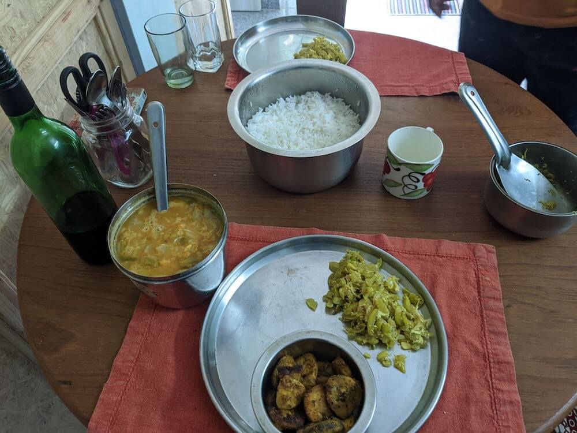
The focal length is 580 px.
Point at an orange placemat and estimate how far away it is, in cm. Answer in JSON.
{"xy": [396, 66], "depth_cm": 99.4}
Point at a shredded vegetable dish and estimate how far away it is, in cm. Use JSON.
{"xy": [375, 306], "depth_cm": 66.3}
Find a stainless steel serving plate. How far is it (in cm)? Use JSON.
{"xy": [285, 40], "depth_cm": 107.1}
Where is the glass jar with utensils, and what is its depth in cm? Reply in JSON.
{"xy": [108, 123], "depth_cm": 74.1}
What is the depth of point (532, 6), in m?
0.95
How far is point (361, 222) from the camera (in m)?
0.78
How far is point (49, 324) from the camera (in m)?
0.69
